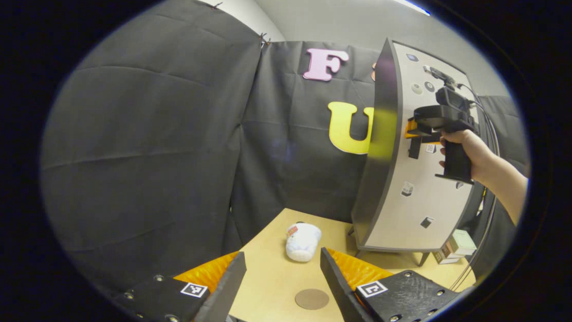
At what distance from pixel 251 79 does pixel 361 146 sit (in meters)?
0.85

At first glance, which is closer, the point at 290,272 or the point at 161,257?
the point at 290,272

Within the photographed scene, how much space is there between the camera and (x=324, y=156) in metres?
0.92

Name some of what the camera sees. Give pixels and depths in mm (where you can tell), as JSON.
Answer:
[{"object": "table", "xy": [269, 291], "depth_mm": 345}, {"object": "cabinet", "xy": [407, 188], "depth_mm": 387}, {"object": "round coaster", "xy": [312, 298]}, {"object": "small white plush toy", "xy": [303, 241], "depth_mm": 520}]

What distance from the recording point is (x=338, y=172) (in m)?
0.90

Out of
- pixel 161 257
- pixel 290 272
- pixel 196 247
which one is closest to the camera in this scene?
pixel 290 272

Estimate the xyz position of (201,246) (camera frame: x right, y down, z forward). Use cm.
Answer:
(-51.3, 57.5, 76.9)

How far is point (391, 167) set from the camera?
403mm

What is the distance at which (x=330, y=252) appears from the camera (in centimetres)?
12.8

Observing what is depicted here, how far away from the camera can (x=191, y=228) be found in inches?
28.31

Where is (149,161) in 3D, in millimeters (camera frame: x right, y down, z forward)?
(-560, -11, 502)

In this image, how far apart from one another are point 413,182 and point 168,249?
1112 millimetres

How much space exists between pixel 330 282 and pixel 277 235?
65.1 centimetres

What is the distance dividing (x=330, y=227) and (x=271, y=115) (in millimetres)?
814

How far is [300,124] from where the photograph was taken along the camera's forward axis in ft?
3.10

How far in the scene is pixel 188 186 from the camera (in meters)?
0.70

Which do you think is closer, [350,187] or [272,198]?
[350,187]

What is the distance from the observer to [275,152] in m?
0.98
